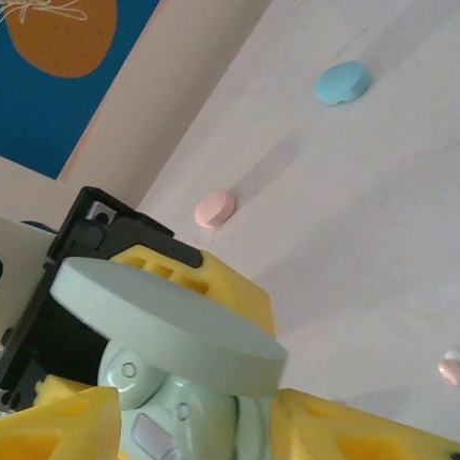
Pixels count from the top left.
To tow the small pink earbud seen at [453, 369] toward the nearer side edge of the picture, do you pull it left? no
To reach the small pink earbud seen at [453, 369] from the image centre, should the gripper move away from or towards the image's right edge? towards
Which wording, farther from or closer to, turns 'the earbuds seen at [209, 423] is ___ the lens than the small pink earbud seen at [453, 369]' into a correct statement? closer to
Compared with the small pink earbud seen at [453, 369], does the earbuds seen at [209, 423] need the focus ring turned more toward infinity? no
